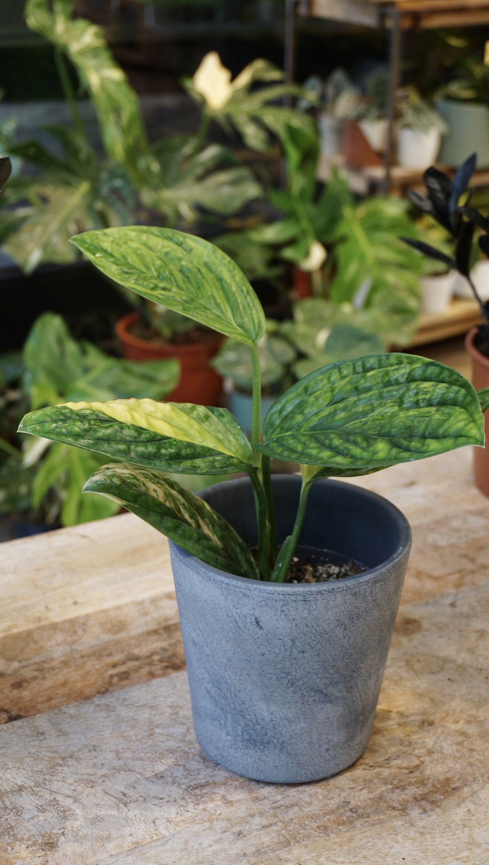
> The pot rim at pixel [309, 586] nearer to the lens than the spot at [124, 531]?
A: No
B: Yes
B
> Need depth of the gray ceramic pot at pixel [292, 636] from the camera.
A: 0.696 meters
B: 3.000 meters
C: 1.843 meters
D: 1.133 meters
A
> Distance of the pot rim at pixel [309, 586] relative to the gray ceramic pot at pixel [292, 636]?
A: 0.090 meters
B: 0.062 meters
C: 0.030 meters
D: 0.043 meters
C
> Measure how far the variegated vine leaf at pixel [148, 433] and the spot at [124, 531] are from each other.
A: 0.320 meters
B: 0.157 meters
A
